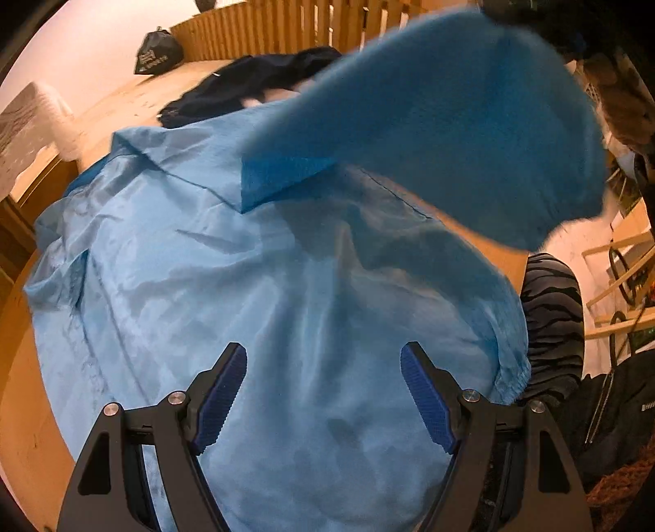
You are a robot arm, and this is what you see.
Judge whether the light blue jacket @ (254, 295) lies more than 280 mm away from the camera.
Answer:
no
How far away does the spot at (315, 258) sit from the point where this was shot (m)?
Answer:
0.228 m
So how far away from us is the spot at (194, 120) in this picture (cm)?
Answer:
32.8 cm
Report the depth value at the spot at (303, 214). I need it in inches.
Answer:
9.7 in
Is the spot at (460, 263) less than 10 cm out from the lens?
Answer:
no
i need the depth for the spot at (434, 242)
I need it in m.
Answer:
0.218 m
